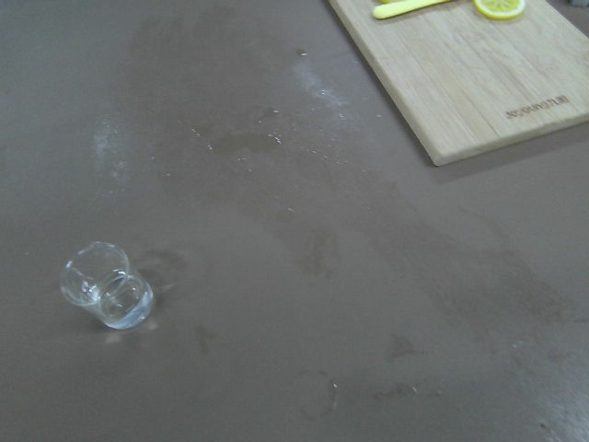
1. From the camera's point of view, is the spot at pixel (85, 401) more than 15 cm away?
yes
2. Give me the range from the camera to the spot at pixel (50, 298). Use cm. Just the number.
35.7
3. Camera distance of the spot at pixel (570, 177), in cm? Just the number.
39.7
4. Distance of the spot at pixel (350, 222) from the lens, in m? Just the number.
0.385
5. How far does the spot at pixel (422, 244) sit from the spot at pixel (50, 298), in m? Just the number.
0.319
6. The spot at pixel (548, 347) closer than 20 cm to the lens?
no
